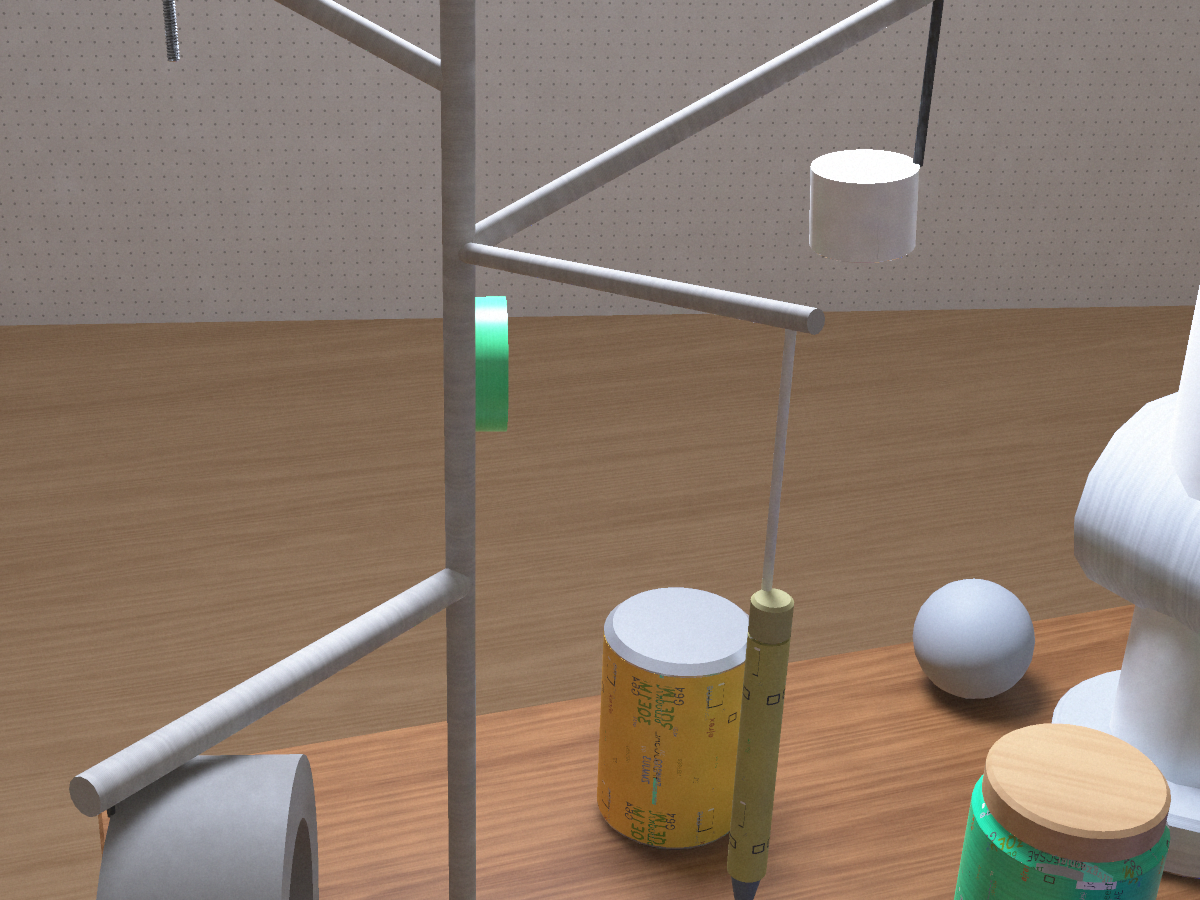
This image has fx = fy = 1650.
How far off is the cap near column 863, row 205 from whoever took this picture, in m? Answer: 0.56
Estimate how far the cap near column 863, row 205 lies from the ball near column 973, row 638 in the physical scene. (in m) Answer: 0.39
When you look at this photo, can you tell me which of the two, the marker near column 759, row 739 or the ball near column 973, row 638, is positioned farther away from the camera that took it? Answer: ball
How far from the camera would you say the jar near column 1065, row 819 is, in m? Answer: 0.61
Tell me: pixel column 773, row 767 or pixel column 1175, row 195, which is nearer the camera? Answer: pixel column 773, row 767
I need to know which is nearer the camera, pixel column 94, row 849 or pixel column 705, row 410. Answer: pixel column 94, row 849
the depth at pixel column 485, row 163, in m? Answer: 3.12
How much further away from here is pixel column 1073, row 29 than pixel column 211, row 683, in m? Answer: 1.00
